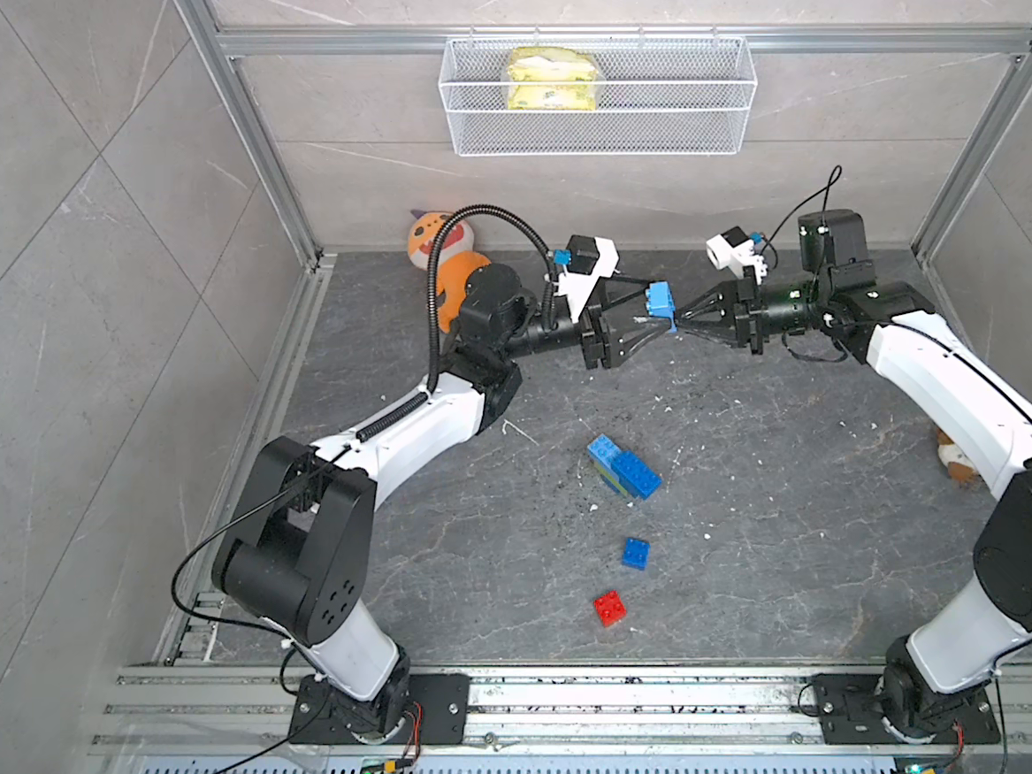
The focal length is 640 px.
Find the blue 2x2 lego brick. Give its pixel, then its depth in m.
(636, 554), 0.850 m
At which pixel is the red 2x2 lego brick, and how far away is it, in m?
(610, 607), 0.812 m
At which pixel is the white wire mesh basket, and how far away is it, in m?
(536, 97), 0.883 m
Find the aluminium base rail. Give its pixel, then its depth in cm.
(139, 709), 77.1 cm
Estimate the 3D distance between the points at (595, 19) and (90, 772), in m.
1.113
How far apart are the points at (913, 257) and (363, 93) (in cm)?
105.0
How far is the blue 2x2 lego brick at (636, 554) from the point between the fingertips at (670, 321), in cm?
32.7
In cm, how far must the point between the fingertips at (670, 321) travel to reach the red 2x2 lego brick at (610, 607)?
37.3
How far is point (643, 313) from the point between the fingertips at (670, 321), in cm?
5.9
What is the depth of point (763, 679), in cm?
78.4
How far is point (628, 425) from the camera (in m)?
0.994
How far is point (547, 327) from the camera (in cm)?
69.8
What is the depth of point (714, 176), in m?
1.144
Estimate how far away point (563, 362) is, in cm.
106.6
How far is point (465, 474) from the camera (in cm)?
94.5
